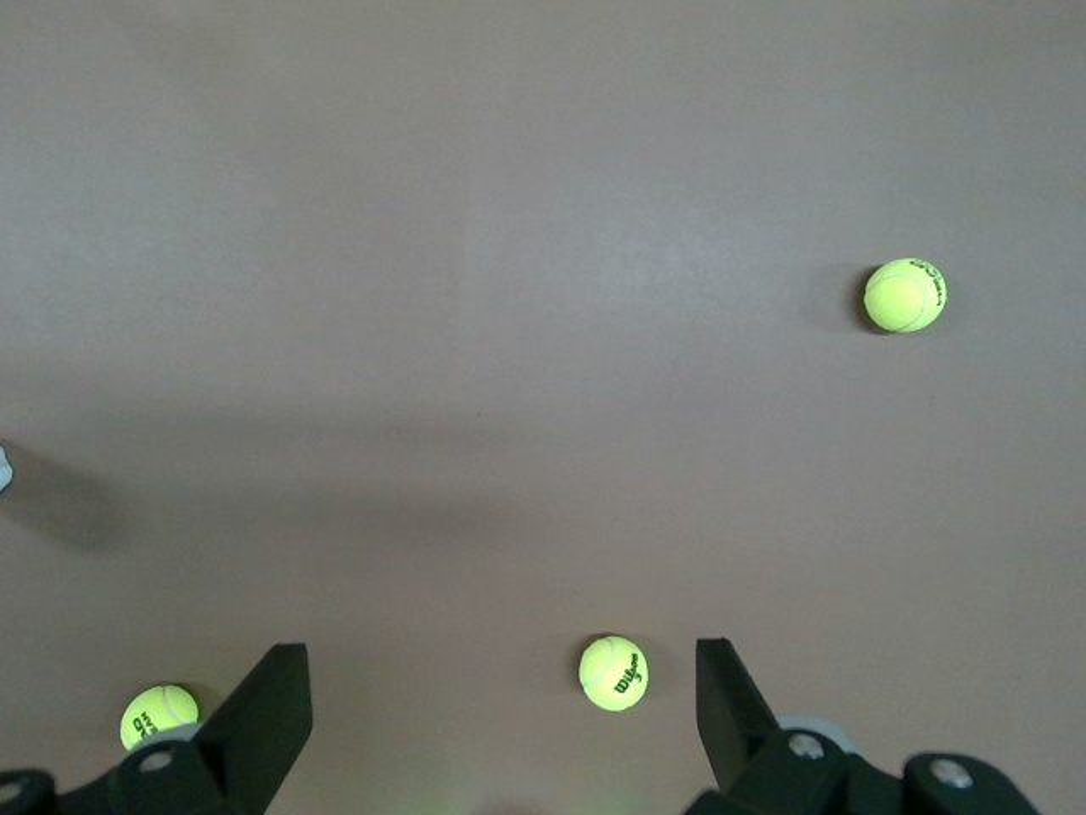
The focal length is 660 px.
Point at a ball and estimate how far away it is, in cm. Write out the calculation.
Location: (906, 289)
Opposite edges: (905, 258), (905, 331)
Size in pixels = 331 - 258 = 73 px
True size ≈ 6.5 cm
Depth = focal length * true size / size in pixels = 660 * 6.5 / 73 = 58.8 cm
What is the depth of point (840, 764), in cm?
10.1
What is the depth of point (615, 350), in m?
0.636
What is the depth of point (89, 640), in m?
0.687
